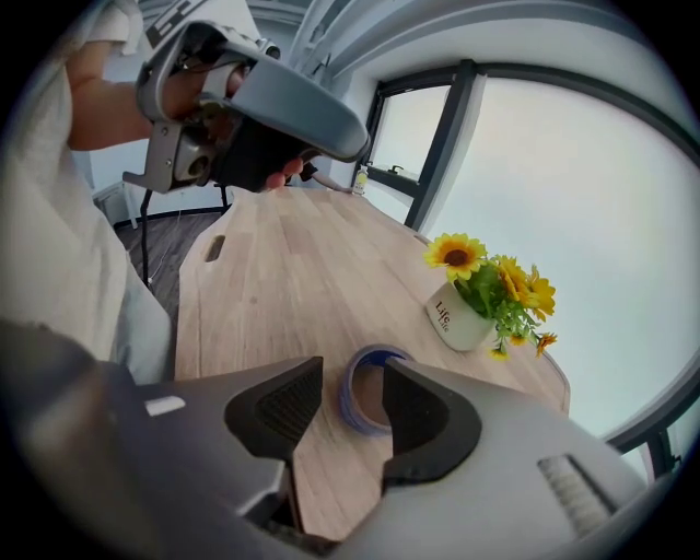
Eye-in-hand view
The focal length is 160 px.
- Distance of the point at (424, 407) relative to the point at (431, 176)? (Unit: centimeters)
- 104.6 cm
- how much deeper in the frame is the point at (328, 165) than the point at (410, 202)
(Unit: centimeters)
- 42.9 cm
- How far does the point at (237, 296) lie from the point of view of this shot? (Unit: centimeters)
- 22.9 cm
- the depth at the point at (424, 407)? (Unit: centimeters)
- 6.3 cm
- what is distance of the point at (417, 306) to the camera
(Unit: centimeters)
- 31.1 cm
